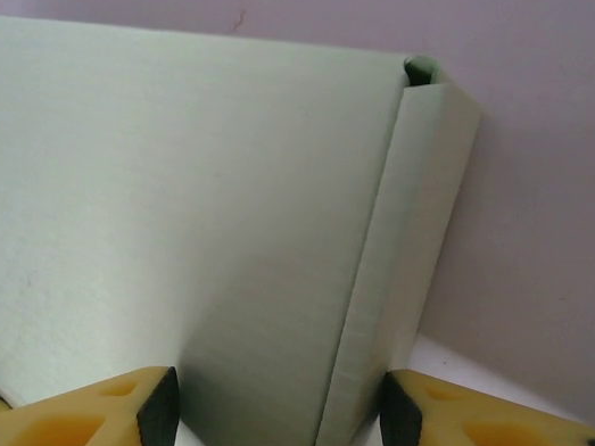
Question: Which is closer to the camera if you compare the spot at (393, 205) and the spot at (104, 44)? Answer in a sentence.
Answer: Of the spot at (393, 205) and the spot at (104, 44), the one in front from the camera's view is the spot at (393, 205).

Question: Between the spot at (104, 44) and the spot at (369, 264), how far is it? Answer in a sentence.
Answer: The distance of the spot at (369, 264) from the spot at (104, 44) is about 7.5 centimeters.

Question: In this picture, how far from the camera is the spot at (325, 165)? Answer in a sentence.
Answer: The range from the camera to the spot at (325, 165) is 7.2 centimeters.

Question: Which is further off, the spot at (160, 116) or the spot at (264, 21)? Answer in a sentence.
Answer: For the spot at (160, 116) versus the spot at (264, 21), the deeper object is the spot at (264, 21).

Question: Can you tell if the spot at (369, 264) is more than 3 centimeters away from the camera?
Answer: yes

